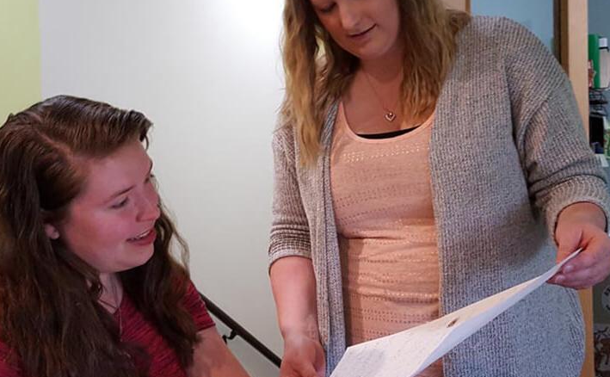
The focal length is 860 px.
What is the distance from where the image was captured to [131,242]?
1.23 metres

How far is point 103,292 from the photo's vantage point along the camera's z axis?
4.20 ft

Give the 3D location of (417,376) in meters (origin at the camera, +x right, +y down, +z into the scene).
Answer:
(0.17, 0.29, 1.33)

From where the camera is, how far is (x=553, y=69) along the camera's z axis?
133 centimetres

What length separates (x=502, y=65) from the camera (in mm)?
1325

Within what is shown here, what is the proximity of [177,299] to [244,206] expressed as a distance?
110 inches

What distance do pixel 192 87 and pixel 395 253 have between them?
99.2 inches

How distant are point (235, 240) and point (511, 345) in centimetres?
283

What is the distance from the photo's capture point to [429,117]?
136cm

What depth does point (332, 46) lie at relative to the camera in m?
1.49

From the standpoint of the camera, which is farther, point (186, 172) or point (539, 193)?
point (186, 172)

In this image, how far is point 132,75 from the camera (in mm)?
3401

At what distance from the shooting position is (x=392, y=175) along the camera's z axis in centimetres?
135

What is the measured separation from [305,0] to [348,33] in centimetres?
13

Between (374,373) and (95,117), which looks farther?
(95,117)

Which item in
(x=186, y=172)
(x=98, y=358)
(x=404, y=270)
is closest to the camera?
(x=98, y=358)

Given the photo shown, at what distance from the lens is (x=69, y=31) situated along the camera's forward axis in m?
3.09

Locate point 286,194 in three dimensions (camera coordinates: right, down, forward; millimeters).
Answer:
(-33, 9, 1536)

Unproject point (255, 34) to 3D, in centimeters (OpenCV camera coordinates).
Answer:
(-24, -75, 420)

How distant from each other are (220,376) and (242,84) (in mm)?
2885

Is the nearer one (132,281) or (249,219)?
(132,281)

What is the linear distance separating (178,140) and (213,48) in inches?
19.6

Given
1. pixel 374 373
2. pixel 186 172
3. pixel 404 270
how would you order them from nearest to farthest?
pixel 374 373, pixel 404 270, pixel 186 172
